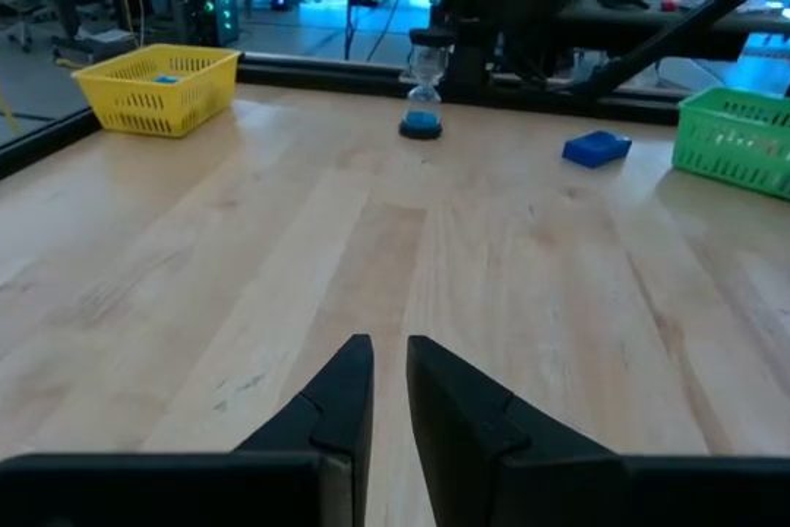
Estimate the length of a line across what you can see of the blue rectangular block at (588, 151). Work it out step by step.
Physical span ≈ 6.3 cm
Edges: (566, 159), (626, 139)
Span in the image = √((626 - 566)² + (159 - 139)²) = 63 px
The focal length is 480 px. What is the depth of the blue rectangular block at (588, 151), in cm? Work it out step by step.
Depth = focal length × physical span / span in the image = 480 × 6.3 / 63 = 48.0 cm
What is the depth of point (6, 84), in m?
3.295
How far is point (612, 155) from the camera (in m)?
0.448
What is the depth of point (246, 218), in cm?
35.0
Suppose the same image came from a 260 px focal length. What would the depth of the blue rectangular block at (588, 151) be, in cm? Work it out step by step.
Depth = focal length × physical span / span in the image = 260 × 6.3 / 63 = 26.0 cm
